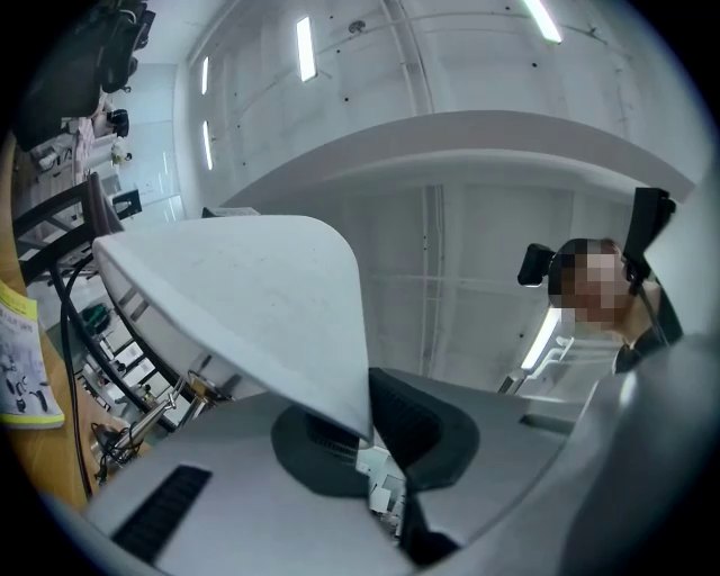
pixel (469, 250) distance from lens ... 191.8 cm.
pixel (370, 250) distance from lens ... 262.2 cm.
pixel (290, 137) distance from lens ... 238.1 cm.
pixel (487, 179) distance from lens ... 146.2 cm.
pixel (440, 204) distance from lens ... 180.1 cm.
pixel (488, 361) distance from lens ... 246.2 cm.
